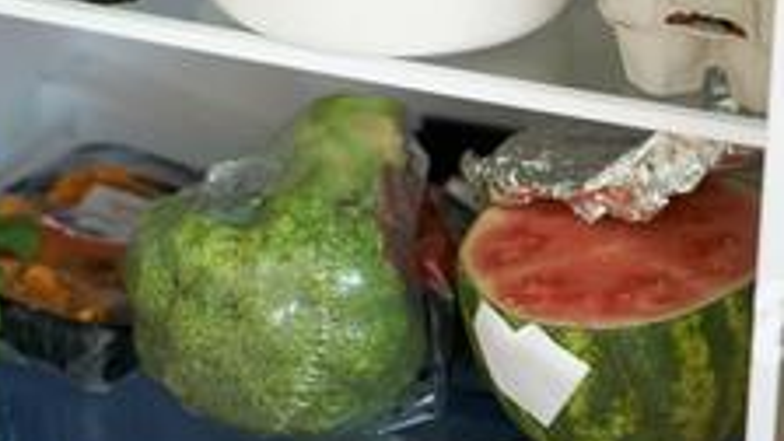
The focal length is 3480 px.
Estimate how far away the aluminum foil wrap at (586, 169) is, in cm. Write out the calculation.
Opposite edges: (465, 153), (739, 160)
Actual size ~ 17.8 cm
Apparent size = sqrt((739 - 465)**2 + (160 - 153)**2) = 274 px
Distance = focal length * actual size / apparent size = 3480 * 17.8 / 274 = 226.1 cm
